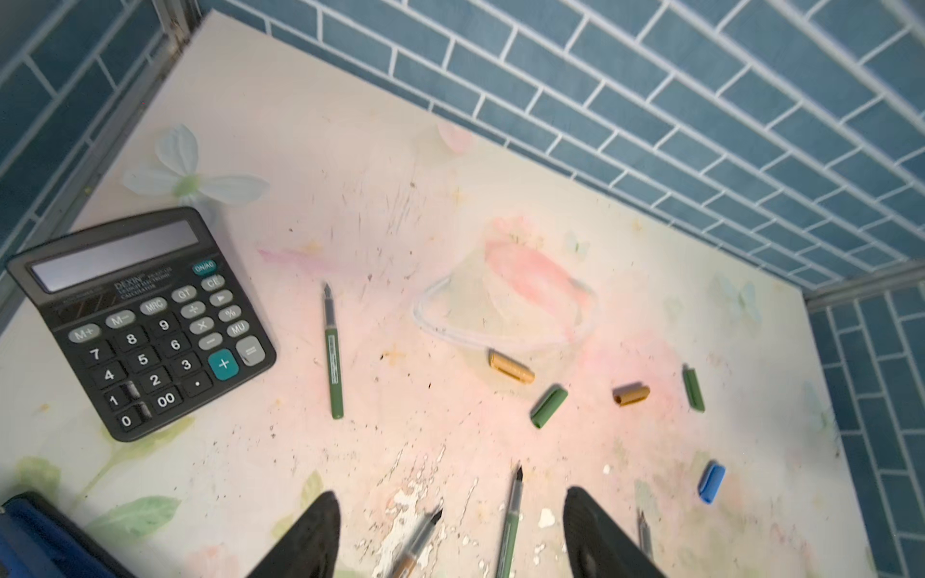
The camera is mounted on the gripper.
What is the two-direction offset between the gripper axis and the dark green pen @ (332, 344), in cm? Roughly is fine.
You'd move 11 cm to the left and 7 cm down.

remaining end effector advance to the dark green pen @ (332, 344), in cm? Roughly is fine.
Approximately 21 cm.

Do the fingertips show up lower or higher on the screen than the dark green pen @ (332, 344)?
In the picture, the fingertips appear lower than the dark green pen @ (332, 344).

